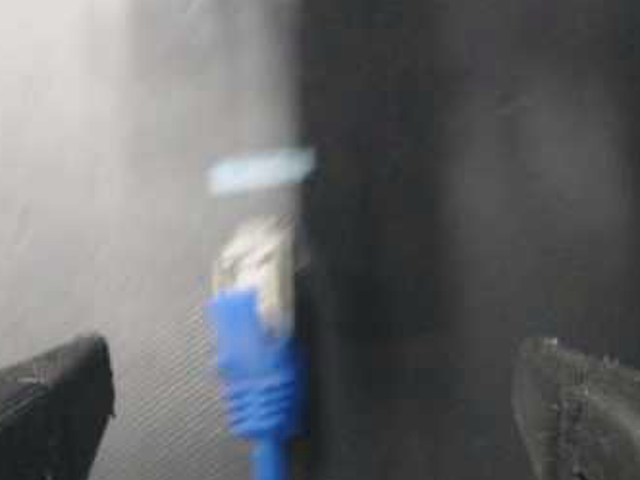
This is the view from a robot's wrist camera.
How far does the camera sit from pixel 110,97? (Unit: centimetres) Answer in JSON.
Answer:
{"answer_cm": 24.2}
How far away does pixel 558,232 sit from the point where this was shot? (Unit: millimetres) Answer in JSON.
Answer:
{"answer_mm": 220}
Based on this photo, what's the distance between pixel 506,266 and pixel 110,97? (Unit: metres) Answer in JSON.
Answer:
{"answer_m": 0.083}
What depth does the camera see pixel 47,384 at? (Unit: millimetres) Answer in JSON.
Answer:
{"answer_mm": 135}
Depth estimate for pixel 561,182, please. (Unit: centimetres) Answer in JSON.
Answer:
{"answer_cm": 22.4}
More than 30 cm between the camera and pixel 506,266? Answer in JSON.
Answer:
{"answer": false}
